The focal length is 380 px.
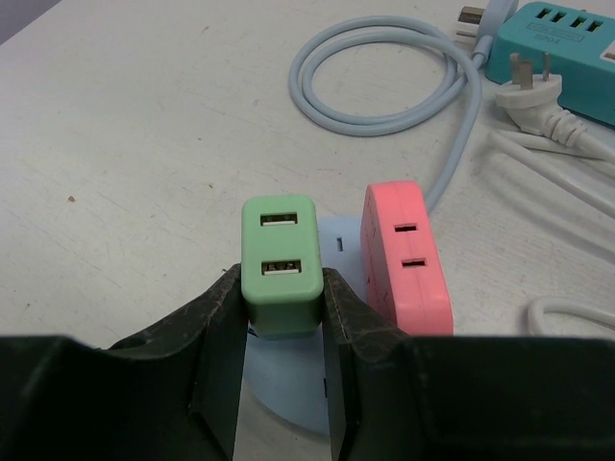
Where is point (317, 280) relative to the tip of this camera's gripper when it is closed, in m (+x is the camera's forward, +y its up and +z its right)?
(-0.033, 0.002, 0.011)

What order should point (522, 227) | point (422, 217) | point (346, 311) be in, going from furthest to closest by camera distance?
1. point (522, 227)
2. point (422, 217)
3. point (346, 311)

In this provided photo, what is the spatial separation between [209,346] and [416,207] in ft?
0.260

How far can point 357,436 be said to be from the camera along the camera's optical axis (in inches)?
2.77

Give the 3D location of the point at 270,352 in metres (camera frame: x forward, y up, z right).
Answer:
(0.168, -0.053, -0.013)

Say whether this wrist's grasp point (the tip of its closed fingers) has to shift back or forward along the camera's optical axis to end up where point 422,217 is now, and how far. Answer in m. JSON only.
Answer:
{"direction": "back", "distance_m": 0.025}

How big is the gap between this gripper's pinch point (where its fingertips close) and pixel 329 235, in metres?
0.050

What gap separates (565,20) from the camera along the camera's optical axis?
0.238 m

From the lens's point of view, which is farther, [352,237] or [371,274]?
[352,237]

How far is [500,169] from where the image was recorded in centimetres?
22.9

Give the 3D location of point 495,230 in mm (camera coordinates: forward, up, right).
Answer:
(209, 2, 109)

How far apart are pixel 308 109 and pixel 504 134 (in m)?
0.128

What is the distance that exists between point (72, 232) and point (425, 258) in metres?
0.240

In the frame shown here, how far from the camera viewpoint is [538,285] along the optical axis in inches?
7.53

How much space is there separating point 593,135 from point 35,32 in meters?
0.522

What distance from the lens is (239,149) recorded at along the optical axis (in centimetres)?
27.0

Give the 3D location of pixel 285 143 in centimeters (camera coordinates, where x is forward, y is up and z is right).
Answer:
(26.6, 6.4, -1.0)

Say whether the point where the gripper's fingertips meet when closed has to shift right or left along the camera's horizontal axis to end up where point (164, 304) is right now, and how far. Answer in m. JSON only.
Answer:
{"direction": "left", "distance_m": 0.073}

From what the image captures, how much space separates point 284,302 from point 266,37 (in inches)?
11.47

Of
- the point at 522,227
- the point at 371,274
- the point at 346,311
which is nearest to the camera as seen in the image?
the point at 346,311

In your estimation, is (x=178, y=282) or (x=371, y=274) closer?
(x=371, y=274)

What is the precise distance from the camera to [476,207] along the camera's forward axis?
218 mm

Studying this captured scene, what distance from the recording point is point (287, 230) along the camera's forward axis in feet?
0.410

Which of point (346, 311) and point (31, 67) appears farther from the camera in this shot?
point (31, 67)

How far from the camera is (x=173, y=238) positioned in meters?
0.241

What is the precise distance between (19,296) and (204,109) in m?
0.182

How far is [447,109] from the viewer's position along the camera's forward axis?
0.258 metres
